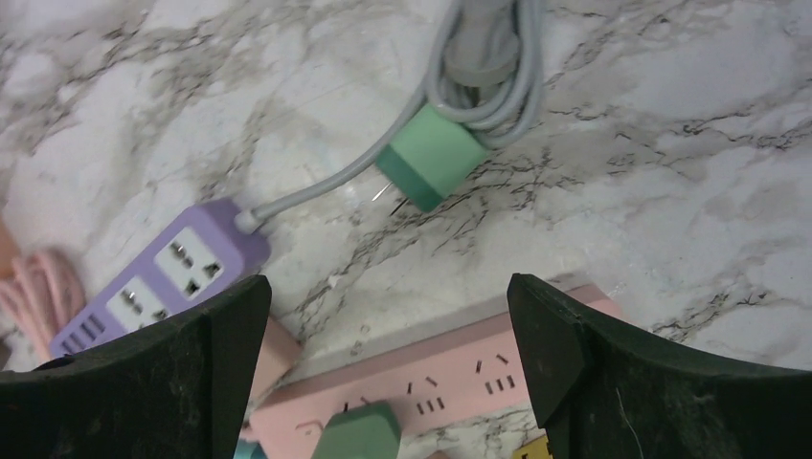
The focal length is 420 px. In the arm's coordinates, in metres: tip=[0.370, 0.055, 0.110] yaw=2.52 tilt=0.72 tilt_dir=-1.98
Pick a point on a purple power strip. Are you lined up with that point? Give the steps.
Purple power strip: pixel (201, 255)
Where the gripper would land if lowered straight down: (426, 234)
Gap right in the image: about -0.126 m
Gap up in the image: about -0.010 m
Image right, in the arm's axes = (cos(yaw), sin(yaw)) = (cos(2.52), sin(2.52)) = (-0.813, 0.582)
Image up, in the arm's axes = (-sin(yaw), cos(yaw)) = (-0.582, -0.813)
Move = gap right * image right + gap up * image up = -0.126 * (-0.813, 0.582) + (-0.010) * (-0.582, -0.813) = (0.108, -0.065) m
Goal = tip + move = (0.370, 0.055) + (0.108, -0.065) = (0.478, -0.010) m
Length of the move = sqrt(0.108^2 + (-0.065)^2) = 0.126 m
Lined up (within 0.02 m)? 0.126 >= 0.02, so no
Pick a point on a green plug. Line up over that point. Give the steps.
Green plug: pixel (432, 153)
Where the gripper would land if lowered straight down: (426, 234)
Gap right in the image: about 0.006 m
Gap up in the image: about 0.046 m
Image right, in the arm's axes = (cos(yaw), sin(yaw)) = (cos(2.52), sin(2.52)) = (-0.813, 0.582)
Image up, in the arm's axes = (-sin(yaw), cos(yaw)) = (-0.582, -0.813)
Move = gap right * image right + gap up * image up = 0.006 * (-0.813, 0.582) + 0.046 * (-0.582, -0.813) = (-0.032, -0.034) m
Goal = tip + move = (0.370, 0.055) + (-0.032, -0.034) = (0.338, 0.021) m
Length of the move = sqrt((-0.032)^2 + (-0.034)^2) = 0.047 m
Lined up before the move (within 0.02 m)? 0.047 >= 0.02, so no
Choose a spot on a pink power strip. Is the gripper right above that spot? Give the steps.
Pink power strip: pixel (449, 378)
Where the gripper would land if lowered straight down: (426, 234)
Gap right in the image: about 0.016 m
Gap up in the image: about -0.077 m
Image right, in the arm's axes = (cos(yaw), sin(yaw)) = (cos(2.52), sin(2.52)) = (-0.813, 0.582)
Image up, in the arm's axes = (-sin(yaw), cos(yaw)) = (-0.582, -0.813)
Move = gap right * image right + gap up * image up = 0.016 * (-0.813, 0.582) + (-0.077) * (-0.582, -0.813) = (0.032, 0.072) m
Goal = tip + move = (0.370, 0.055) + (0.032, 0.072) = (0.402, 0.127) m
Length of the move = sqrt(0.032^2 + 0.072^2) = 0.079 m
Lined up (within 0.02 m)? 0.079 >= 0.02, so no
